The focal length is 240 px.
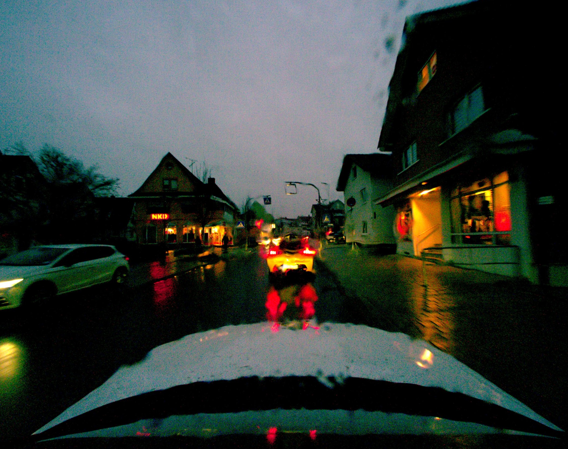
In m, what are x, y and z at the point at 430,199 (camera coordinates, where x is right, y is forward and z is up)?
(7.01, 11.23, 1.15)

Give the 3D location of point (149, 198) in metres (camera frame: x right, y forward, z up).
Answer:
(-18.04, 32.21, 3.38)

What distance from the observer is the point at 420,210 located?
1135 cm

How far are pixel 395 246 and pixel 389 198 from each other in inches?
121

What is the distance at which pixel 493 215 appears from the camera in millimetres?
6838

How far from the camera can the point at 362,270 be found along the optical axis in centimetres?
904

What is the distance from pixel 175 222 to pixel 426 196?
30.1 meters

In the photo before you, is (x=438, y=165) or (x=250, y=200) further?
(x=250, y=200)

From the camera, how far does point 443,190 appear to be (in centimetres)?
896

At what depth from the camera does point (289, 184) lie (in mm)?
20274

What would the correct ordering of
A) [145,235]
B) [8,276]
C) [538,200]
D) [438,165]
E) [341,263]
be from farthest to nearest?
1. [145,235]
2. [341,263]
3. [438,165]
4. [538,200]
5. [8,276]

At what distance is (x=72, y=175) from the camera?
1384 centimetres

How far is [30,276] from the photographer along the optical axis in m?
5.39

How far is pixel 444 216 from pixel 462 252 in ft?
4.81

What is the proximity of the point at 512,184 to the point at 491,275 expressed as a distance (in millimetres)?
2555

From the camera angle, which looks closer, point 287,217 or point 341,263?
point 287,217

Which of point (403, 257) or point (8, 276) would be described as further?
point (403, 257)

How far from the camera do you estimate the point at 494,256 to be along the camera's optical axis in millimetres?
6775

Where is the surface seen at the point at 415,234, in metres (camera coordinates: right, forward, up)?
(6.37, 11.34, -0.47)

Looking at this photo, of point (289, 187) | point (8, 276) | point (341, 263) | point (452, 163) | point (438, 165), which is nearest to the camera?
point (8, 276)

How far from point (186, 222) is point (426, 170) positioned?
30478 mm

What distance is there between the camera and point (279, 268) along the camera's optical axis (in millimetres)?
8167

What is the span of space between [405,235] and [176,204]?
95.5 feet
